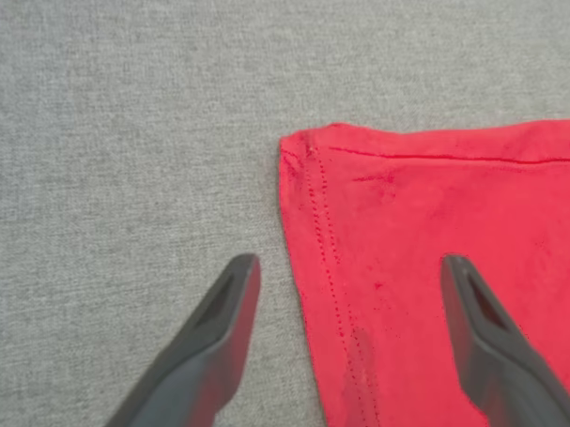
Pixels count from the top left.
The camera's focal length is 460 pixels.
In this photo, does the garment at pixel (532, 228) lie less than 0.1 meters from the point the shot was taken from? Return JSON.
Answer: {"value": false}
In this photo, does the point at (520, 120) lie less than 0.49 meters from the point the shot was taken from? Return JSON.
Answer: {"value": true}
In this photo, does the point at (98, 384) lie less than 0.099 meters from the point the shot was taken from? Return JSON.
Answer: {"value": false}
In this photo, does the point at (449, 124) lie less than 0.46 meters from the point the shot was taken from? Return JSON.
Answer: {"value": true}
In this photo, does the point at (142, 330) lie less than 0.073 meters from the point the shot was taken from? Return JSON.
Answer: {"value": false}
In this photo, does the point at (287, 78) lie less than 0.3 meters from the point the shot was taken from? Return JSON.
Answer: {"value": true}
